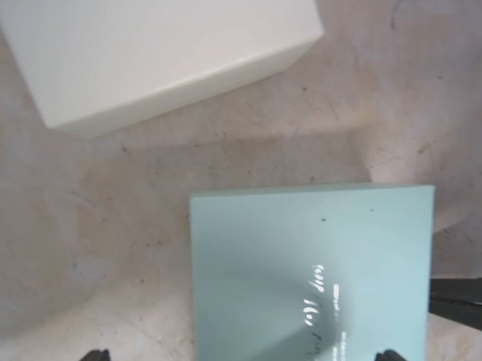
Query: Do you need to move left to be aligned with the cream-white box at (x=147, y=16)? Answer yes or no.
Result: yes
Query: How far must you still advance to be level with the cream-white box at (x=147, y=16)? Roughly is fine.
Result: 0.04 metres
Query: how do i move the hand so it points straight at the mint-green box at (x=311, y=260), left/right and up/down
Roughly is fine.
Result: right: 0.03 metres; up: 0.02 metres
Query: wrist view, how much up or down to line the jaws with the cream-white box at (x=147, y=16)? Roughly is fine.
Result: up: 0.09 metres
